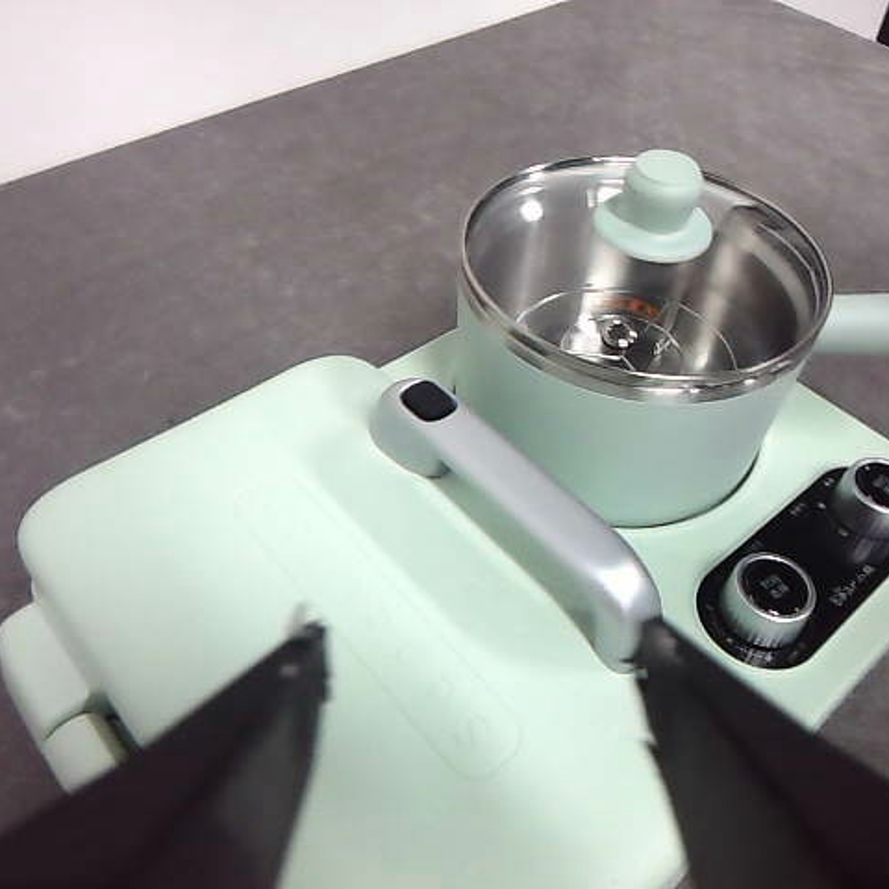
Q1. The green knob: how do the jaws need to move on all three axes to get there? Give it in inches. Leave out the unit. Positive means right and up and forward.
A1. 2.6, 1.5, 9.5

